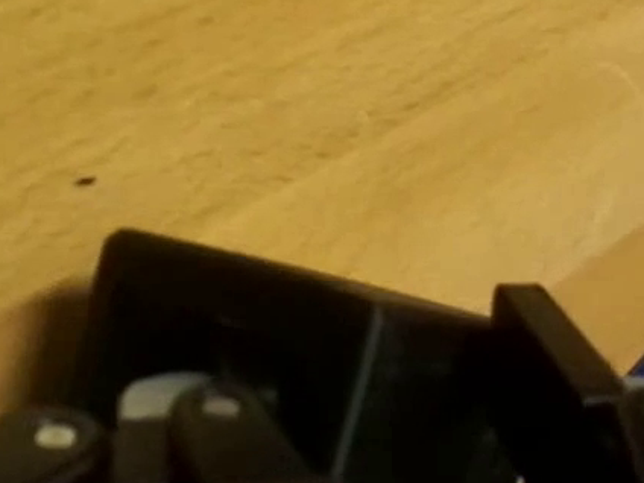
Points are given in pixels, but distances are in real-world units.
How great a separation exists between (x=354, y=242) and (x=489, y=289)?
52 mm

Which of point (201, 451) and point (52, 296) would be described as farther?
point (52, 296)

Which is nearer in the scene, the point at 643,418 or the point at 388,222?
the point at 643,418

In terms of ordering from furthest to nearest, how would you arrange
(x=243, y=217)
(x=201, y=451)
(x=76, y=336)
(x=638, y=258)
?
(x=638, y=258) > (x=243, y=217) > (x=76, y=336) > (x=201, y=451)

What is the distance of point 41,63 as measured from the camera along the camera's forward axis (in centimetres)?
15.7

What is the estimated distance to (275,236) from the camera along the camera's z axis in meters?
0.20

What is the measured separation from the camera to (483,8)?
0.23m

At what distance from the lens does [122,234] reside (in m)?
0.17

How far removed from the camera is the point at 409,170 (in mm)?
229

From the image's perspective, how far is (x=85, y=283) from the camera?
175 millimetres

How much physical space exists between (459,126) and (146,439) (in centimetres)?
12.9

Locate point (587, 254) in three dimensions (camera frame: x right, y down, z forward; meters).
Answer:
(0.065, 0.003, 0.291)

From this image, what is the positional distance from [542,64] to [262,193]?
86mm

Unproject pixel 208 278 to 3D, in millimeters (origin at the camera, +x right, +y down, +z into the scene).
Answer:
(-17, 5, 163)

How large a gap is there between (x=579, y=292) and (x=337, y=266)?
0.313 ft

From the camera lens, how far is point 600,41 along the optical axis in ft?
0.88

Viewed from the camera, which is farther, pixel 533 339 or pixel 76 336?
pixel 76 336

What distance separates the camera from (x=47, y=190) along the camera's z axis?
16.4cm

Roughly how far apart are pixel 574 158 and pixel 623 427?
0.500ft

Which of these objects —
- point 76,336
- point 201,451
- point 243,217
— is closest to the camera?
point 201,451

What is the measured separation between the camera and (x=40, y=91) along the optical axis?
0.520 feet

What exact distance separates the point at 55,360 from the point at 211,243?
0.04 metres

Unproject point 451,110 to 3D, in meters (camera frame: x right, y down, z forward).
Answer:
(0.026, -0.027, 0.234)
